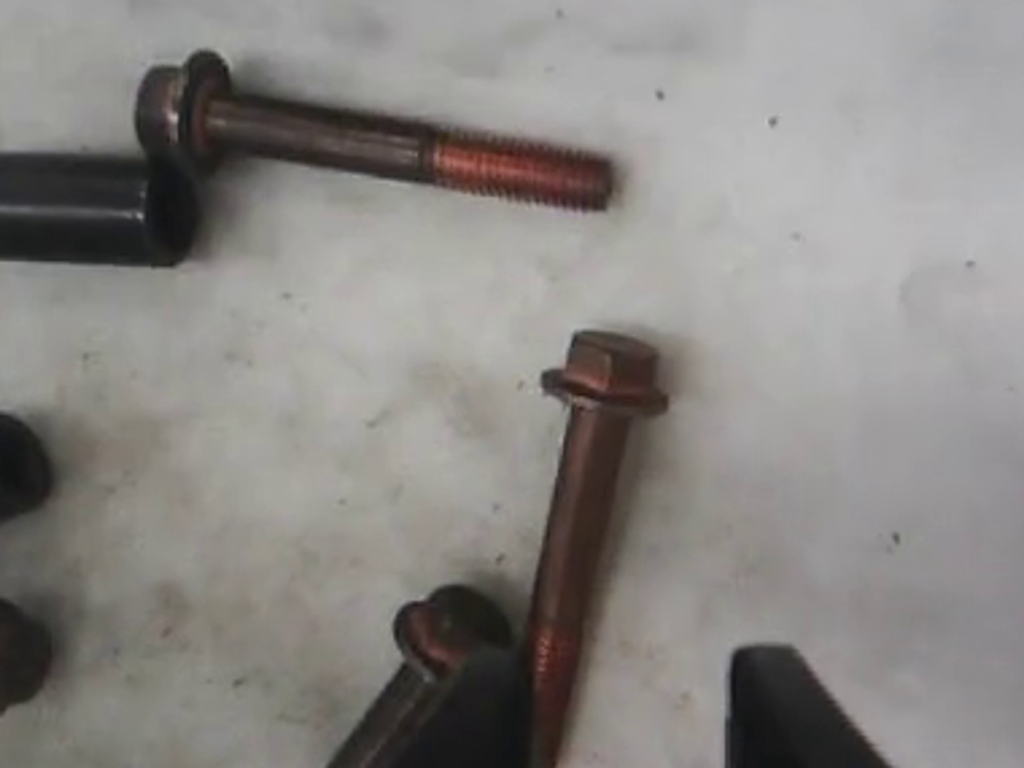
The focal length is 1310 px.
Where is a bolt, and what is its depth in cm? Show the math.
Location: (189, 117)
Endpoints: (139, 107), (536, 143)
Apparent span = sqrt((536 - 139)**2 + (143 - 107)**2) = 399 px
Actual span ~ 6.2 cm
Distance = focal length * actual span / apparent span = 1310 * 6.2 / 399 = 20.4 cm
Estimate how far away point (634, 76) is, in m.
0.208
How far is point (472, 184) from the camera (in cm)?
20.7
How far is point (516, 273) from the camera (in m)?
0.214
